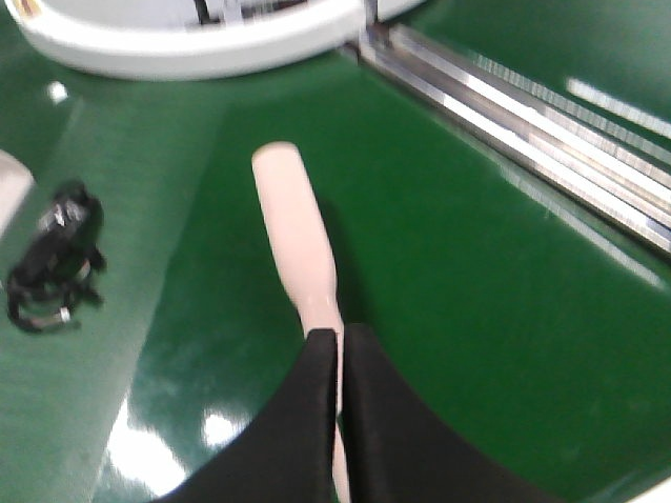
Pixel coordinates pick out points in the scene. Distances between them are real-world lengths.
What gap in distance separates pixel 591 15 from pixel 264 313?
0.490 metres

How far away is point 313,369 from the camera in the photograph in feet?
0.332

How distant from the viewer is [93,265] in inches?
15.86

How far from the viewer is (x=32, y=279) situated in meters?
0.393

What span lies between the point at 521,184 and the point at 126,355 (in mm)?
325

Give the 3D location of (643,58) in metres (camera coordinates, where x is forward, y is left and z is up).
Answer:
(0.514, -0.307, 0.193)

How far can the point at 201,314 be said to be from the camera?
0.372 m

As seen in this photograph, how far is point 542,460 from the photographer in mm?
300

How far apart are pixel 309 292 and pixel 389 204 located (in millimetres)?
143

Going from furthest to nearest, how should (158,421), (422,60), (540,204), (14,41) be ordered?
(14,41)
(422,60)
(540,204)
(158,421)

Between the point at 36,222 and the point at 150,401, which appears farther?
the point at 36,222

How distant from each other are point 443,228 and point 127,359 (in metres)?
0.246

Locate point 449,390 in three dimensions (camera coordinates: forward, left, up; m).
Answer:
(0.327, -0.071, -0.087)

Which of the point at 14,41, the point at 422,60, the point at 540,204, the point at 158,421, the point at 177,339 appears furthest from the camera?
the point at 14,41

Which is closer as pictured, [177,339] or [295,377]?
[295,377]

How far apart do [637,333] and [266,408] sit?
0.327 meters

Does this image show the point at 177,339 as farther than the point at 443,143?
No

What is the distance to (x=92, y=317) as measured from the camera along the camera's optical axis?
1.237ft

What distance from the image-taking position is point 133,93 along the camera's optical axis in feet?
1.746

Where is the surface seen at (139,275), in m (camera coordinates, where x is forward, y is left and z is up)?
(0.396, 0.148, -0.018)

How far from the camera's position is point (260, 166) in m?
0.380

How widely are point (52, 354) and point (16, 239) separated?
0.121 meters

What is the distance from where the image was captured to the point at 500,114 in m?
0.475
